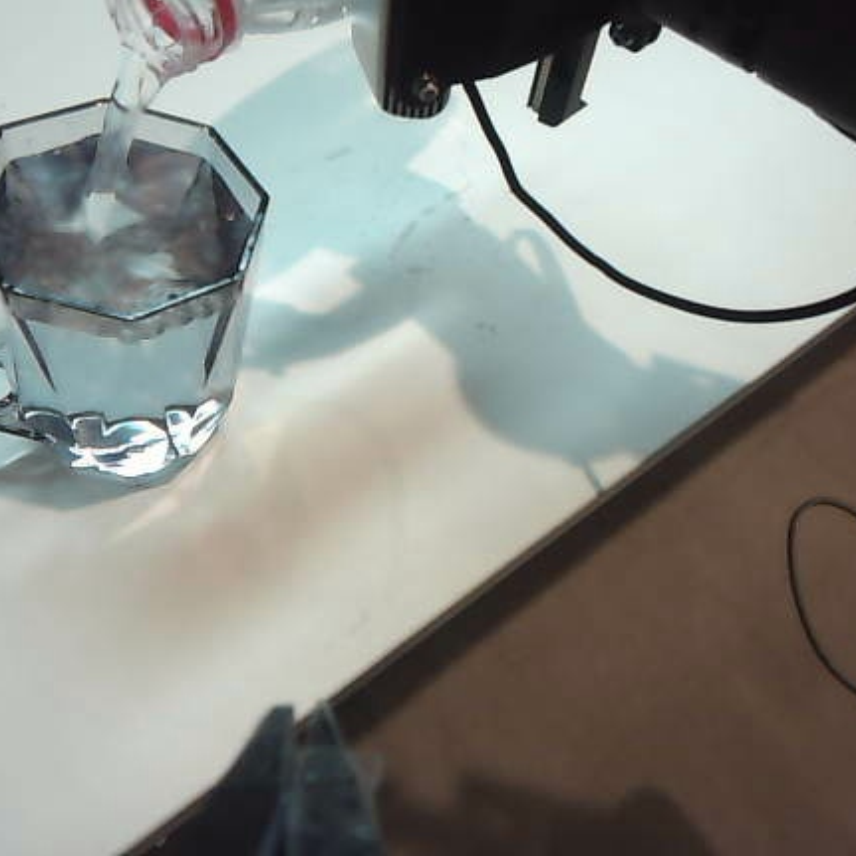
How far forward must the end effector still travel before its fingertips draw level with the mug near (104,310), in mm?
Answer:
Estimated 144 millimetres.
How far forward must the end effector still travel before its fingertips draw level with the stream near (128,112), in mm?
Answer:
Estimated 200 millimetres.
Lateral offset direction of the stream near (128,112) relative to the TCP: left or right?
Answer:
I'm going with left.
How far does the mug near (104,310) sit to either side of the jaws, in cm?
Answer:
About 6.4 centimetres to the left, I think.
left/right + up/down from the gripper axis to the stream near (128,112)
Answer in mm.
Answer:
Move the gripper 67 millimetres to the left and 21 millimetres up.
